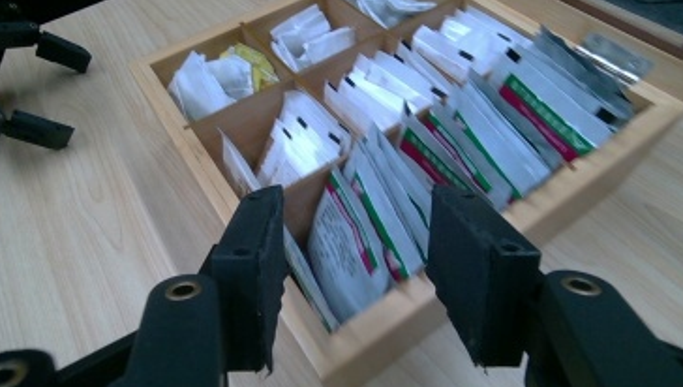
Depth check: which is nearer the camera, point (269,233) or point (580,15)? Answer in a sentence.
Of point (269,233) and point (580,15), the lower depth value goes to point (269,233).

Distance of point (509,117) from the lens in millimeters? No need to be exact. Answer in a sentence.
Point (509,117) has a depth from the camera of 205 millimeters.

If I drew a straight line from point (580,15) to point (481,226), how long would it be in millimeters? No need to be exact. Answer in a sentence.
Between point (580,15) and point (481,226), the distance is 228 millimeters.

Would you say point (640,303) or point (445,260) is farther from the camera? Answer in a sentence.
Measured from the camera, the farther of point (640,303) and point (445,260) is point (640,303).

